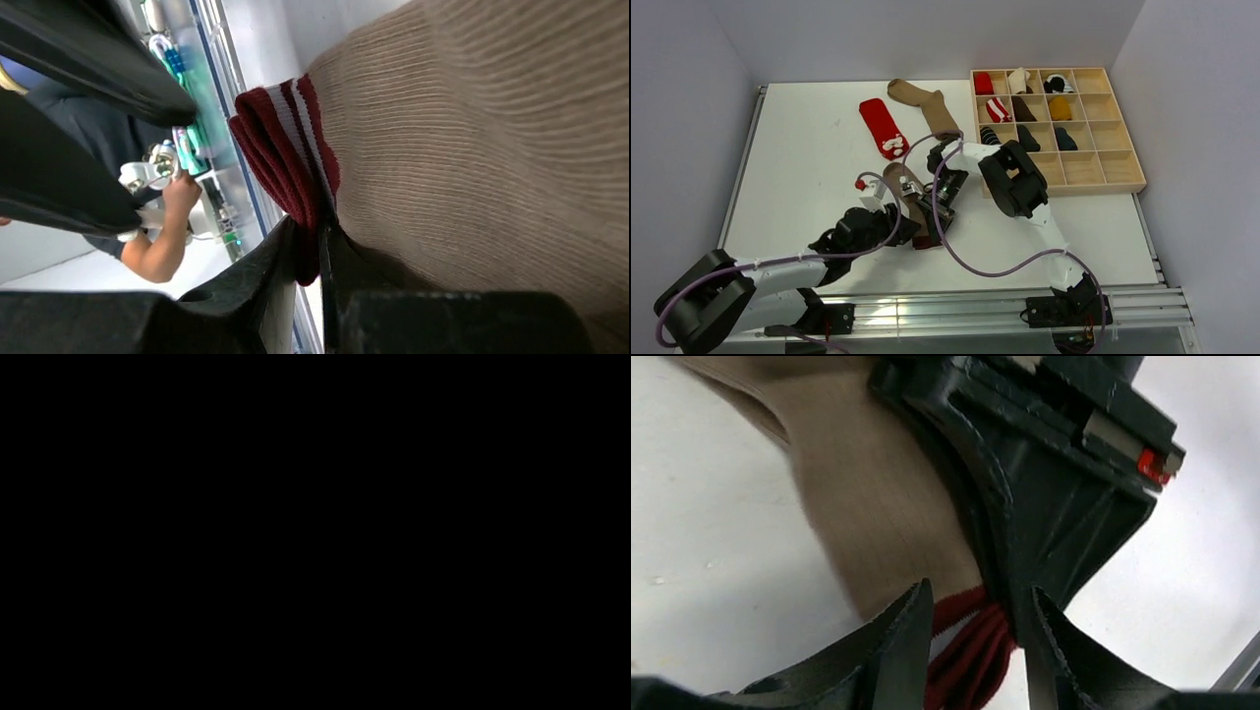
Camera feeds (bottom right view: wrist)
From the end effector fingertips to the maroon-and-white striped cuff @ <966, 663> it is 5.4 cm.
